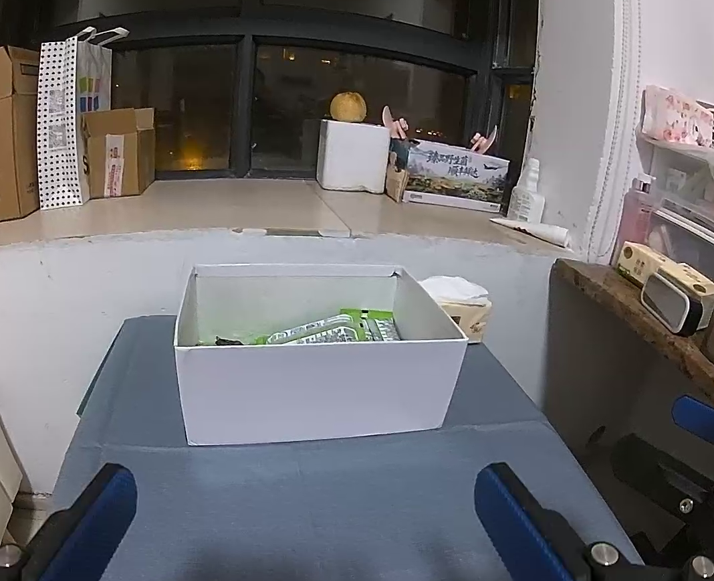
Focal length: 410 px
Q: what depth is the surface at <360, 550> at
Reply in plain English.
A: The range from the camera to the surface at <360, 550> is 29.4 cm.
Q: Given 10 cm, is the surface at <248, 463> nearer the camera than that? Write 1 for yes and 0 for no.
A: 0
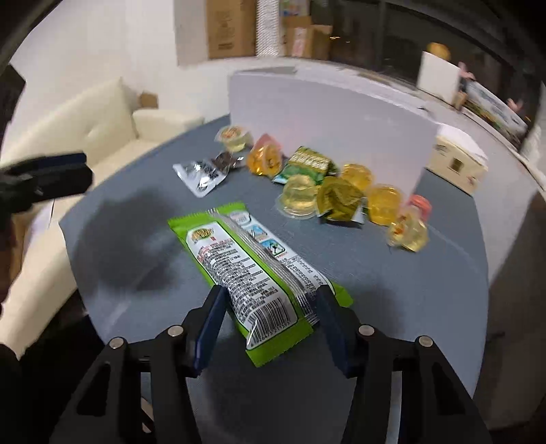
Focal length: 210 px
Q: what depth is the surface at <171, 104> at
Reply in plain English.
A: The range from the camera to the surface at <171, 104> is 83.6 cm.
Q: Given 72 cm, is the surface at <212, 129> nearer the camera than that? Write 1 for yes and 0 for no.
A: 1
